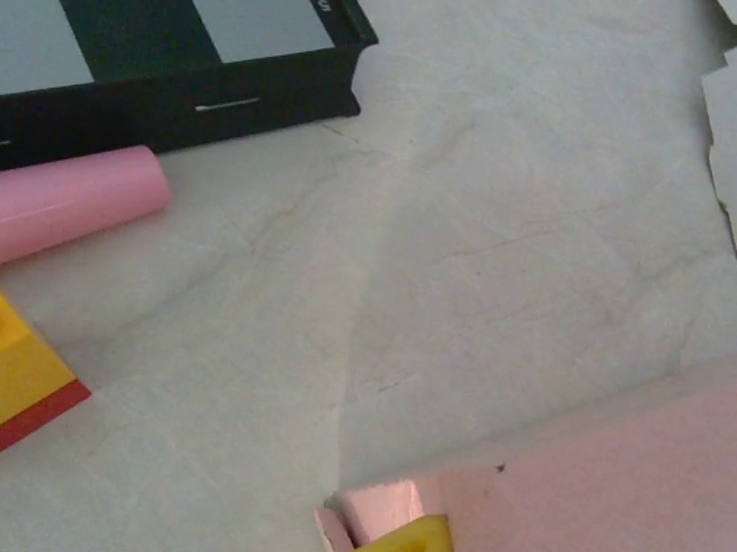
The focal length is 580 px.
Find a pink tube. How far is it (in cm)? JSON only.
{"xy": [56, 202], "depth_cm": 17.6}
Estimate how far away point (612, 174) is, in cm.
28.9
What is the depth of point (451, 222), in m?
0.25
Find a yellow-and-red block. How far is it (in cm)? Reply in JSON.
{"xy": [35, 387], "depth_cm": 15.3}
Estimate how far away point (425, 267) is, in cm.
23.6
